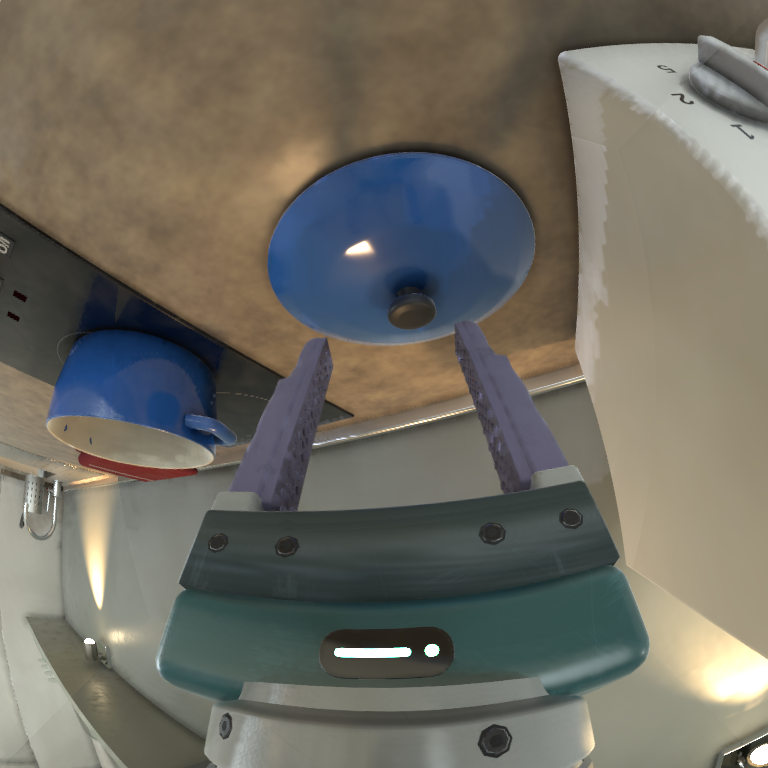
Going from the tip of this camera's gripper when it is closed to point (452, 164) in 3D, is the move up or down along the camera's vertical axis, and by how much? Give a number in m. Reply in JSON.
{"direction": "up", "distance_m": 0.099}

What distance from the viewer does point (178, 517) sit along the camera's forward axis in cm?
69.8

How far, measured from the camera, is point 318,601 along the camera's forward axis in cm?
4.8

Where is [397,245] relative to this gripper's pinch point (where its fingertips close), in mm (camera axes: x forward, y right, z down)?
(28, 4, -63)

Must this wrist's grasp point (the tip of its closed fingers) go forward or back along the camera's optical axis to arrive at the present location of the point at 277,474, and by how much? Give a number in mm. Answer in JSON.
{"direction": "back", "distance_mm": 78}

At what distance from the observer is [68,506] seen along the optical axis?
1.165 meters

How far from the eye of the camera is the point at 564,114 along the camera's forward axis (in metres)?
0.131

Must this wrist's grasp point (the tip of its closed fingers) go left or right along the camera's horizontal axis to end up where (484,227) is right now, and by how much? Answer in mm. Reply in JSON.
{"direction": "right", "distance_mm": 57}

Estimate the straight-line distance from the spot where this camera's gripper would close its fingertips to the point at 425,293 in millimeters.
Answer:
83

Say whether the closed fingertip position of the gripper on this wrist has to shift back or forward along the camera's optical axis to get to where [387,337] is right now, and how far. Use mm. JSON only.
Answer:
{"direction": "forward", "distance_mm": 128}

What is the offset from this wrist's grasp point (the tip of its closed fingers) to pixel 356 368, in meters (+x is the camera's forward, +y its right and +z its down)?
(0.217, -0.035, 0.002)

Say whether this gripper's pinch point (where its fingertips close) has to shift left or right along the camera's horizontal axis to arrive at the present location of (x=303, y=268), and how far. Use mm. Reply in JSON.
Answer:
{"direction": "left", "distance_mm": 56}

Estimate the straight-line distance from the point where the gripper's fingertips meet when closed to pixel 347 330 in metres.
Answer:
0.121

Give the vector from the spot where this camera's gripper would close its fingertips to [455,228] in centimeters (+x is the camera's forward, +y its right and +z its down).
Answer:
(2.1, 3.8, -7.3)

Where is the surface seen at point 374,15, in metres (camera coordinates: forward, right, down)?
(0.088, -0.004, -0.158)

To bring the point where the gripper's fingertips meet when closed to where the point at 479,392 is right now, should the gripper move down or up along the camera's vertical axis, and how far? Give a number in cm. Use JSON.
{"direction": "down", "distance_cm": 2.2}

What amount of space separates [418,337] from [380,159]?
0.170m

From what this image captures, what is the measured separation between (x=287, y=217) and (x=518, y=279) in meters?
0.174

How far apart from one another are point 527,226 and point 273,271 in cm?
17.4

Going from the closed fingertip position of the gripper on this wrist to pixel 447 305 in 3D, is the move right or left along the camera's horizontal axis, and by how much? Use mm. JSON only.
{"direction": "right", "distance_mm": 43}
